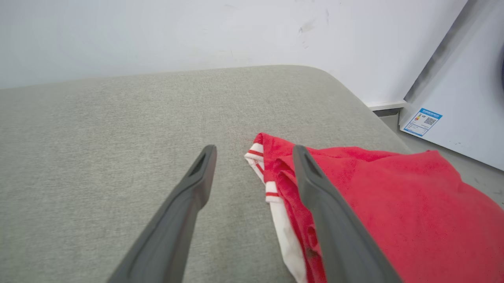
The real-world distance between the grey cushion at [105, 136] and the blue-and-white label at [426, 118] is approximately 0.942 m.
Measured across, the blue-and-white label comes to 0.103 m.
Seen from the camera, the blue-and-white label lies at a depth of 0.689 m.
